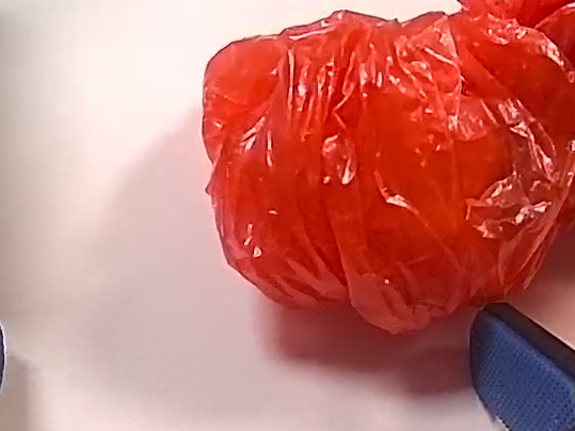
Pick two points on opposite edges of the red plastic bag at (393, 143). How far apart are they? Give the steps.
Physical size: about 5.5 cm
Endpoints: (391, 22), (397, 332)
Size in the image = sqrt((397 - 391)^2 + (332 - 22)^2) = 310 px
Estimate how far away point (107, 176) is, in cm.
19.3
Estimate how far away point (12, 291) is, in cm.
17.0
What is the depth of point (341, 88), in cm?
13.3
